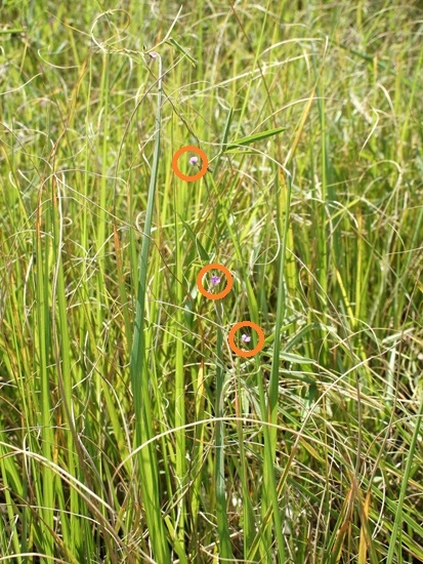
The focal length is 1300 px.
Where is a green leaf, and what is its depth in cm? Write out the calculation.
Location: (253, 138)
Edges: (223, 149), (285, 127)
Size in the image = sqrt((285 - 223)**2 + (149 - 127)**2) = 66 px
Physical size ~ 6.0 cm
Distance from the camera = focal length * physical size / size in the image = 1300 * 6.0 / 66 = 118.2 cm
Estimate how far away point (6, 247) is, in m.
1.395
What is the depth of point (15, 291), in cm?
148.2
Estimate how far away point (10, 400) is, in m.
1.417
